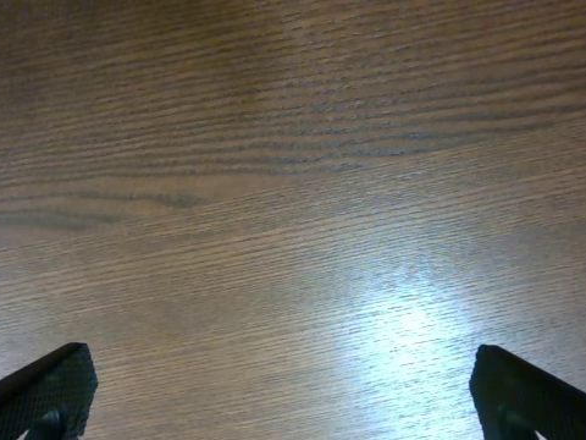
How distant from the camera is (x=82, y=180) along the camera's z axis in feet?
0.568

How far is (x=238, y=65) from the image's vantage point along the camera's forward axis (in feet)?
0.546

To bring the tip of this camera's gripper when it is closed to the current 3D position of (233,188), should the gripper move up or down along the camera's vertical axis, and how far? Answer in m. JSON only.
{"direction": "up", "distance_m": 0.049}

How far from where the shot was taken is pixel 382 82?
0.174 meters

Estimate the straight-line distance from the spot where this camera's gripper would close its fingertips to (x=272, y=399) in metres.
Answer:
0.135

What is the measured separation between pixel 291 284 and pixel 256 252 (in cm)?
2.4

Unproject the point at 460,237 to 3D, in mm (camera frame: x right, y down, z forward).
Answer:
(83, 9, 198)

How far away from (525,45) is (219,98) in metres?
0.136

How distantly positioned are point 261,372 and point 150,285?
0.243 feet

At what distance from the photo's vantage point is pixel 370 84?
17.4cm

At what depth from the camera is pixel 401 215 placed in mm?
192

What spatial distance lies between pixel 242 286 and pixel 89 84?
0.370 ft

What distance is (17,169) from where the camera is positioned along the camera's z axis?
17.0cm

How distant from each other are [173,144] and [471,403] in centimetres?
21.3

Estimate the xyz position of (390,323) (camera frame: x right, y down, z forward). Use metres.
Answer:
(0.050, 0.054, 0.208)

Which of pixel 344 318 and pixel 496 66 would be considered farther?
pixel 344 318

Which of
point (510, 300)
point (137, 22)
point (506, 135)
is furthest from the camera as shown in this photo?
point (510, 300)

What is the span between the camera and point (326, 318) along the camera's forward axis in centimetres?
20.4

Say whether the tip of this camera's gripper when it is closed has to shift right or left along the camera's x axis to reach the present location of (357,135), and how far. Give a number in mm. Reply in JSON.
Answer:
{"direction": "right", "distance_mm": 32}

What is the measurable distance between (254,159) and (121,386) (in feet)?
0.454

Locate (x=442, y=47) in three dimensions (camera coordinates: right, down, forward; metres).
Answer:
(0.065, -0.075, 0.172)

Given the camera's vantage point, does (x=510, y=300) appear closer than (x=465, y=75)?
No

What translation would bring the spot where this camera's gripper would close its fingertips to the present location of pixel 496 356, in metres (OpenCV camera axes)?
(0.048, -0.005, -0.008)

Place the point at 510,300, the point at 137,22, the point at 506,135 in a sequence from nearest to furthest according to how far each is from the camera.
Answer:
the point at 137,22
the point at 506,135
the point at 510,300

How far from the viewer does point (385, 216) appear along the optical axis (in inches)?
7.54

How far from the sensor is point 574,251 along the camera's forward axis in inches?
8.11

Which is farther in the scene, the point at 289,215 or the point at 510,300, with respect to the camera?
the point at 510,300
